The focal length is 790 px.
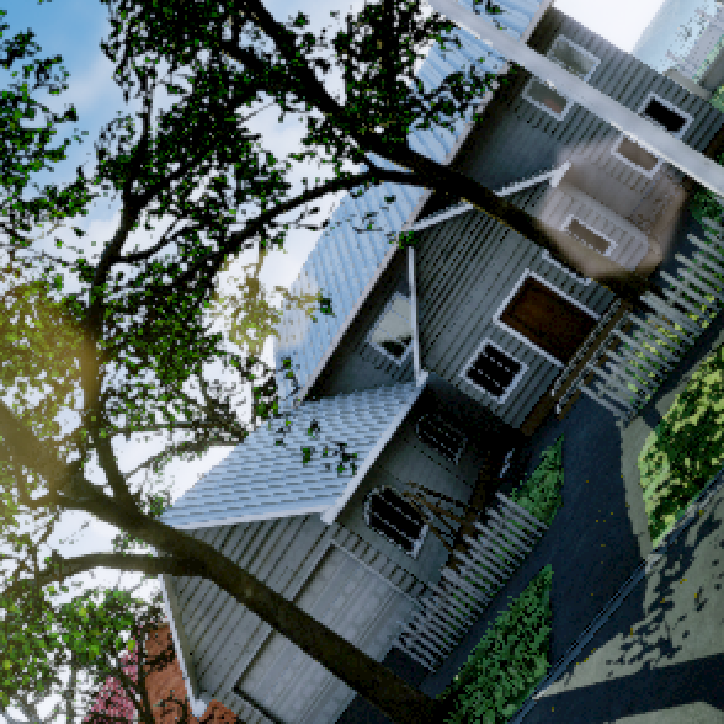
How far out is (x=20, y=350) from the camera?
11.5 metres

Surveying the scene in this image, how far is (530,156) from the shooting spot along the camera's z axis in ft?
72.2

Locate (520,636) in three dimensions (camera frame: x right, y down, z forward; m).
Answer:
(2.44, 4.04, 12.37)

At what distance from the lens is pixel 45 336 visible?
12965 mm

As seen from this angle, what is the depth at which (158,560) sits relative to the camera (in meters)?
13.7

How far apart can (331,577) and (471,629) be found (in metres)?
4.24

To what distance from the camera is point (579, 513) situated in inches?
521

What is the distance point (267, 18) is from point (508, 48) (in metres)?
7.47

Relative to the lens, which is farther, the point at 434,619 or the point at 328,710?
the point at 328,710

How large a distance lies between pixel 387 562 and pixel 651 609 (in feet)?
31.7

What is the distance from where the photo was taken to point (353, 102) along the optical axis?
11533mm

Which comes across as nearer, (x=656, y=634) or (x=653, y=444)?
(x=656, y=634)

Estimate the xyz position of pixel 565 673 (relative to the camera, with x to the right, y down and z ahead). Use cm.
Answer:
(257, 380, 1025)

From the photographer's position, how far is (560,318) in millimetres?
20288

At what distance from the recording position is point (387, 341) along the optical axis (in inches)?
991

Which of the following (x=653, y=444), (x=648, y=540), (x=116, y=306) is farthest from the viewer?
(x=116, y=306)

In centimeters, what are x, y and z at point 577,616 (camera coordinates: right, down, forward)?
(292, 333, 1088)

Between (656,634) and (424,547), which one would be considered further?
(424,547)

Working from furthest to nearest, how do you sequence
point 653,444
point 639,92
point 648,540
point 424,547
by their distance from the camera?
point 639,92
point 424,547
point 653,444
point 648,540

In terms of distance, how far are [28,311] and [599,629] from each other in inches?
333

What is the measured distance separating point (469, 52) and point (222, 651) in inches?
710

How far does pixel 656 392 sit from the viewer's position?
1319 centimetres

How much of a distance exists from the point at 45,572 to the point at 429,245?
12063mm
